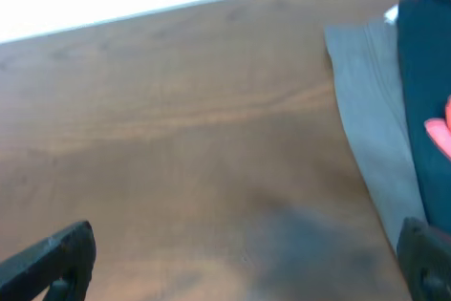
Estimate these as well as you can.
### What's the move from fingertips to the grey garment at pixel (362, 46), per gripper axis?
15.5 centimetres right, 0.5 centimetres up and 34.8 centimetres forward

